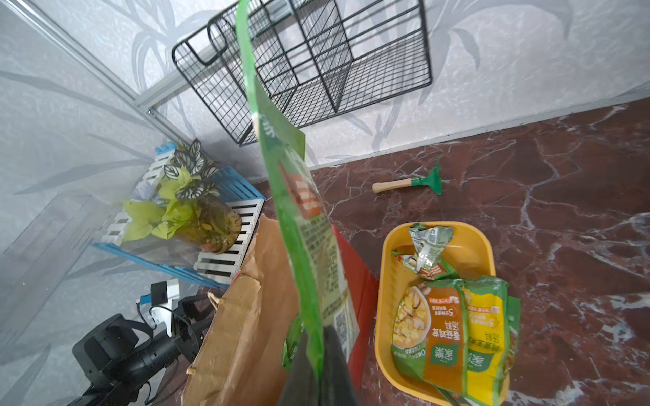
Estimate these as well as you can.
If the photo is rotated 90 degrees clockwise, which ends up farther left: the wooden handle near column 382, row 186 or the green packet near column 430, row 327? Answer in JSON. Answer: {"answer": "the green packet"}
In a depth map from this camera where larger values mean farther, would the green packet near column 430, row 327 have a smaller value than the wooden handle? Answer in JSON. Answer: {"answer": "yes"}
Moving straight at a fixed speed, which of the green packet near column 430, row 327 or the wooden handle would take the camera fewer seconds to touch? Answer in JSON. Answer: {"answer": "the green packet"}
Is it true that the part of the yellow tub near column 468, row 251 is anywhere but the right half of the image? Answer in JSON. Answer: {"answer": "no"}
